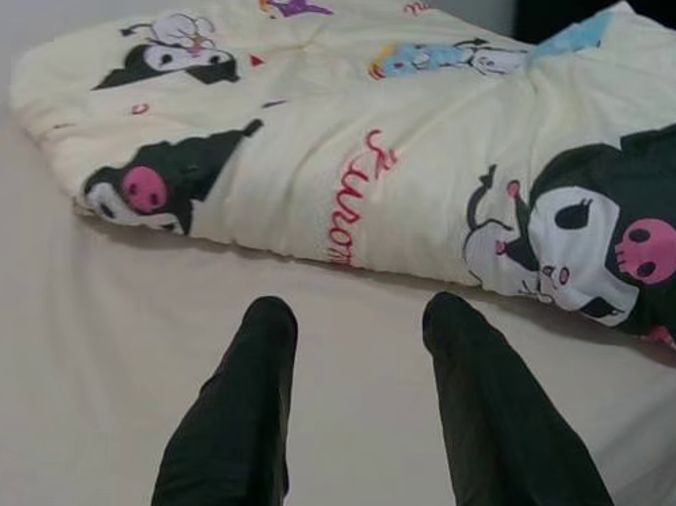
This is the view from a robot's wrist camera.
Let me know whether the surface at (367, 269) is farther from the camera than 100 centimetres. No.
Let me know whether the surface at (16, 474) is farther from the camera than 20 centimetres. Yes.
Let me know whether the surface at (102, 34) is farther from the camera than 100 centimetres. No.
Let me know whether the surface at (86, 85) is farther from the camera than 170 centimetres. No.
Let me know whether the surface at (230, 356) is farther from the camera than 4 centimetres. Yes.
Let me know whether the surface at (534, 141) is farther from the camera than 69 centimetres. No.
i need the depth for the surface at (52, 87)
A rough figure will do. About 73 centimetres.
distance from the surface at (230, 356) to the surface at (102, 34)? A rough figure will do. About 86 centimetres.
